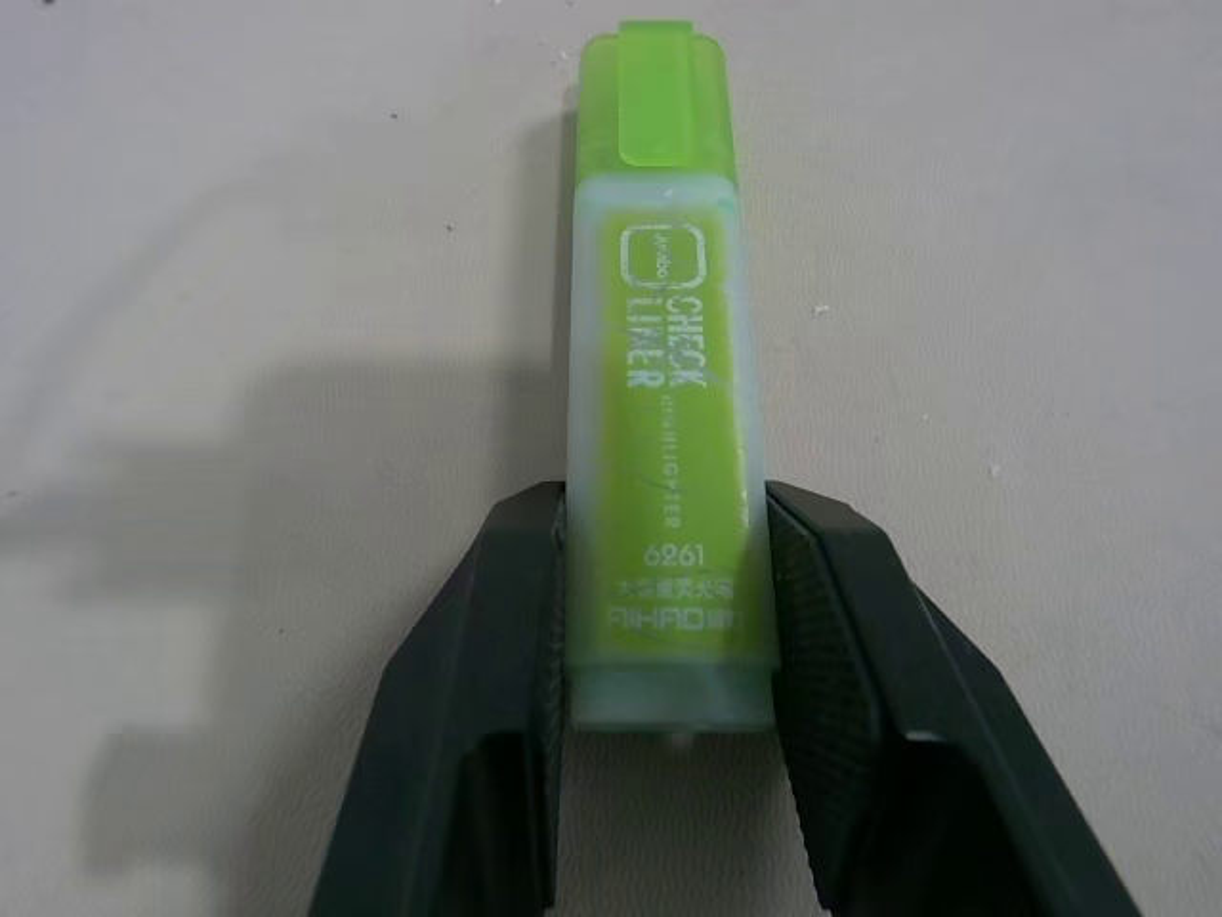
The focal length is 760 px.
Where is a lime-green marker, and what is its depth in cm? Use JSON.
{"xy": [673, 629], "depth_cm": 8.2}
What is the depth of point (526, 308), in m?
0.110
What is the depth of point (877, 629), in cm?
6.6
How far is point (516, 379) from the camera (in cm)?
10.5
